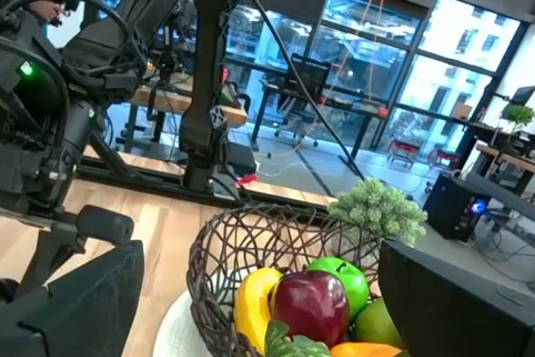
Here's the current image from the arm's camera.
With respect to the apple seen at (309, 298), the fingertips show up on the left side of the frame.
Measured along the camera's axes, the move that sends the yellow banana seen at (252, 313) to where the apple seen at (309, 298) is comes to 2in right, 1in up and 1in back.
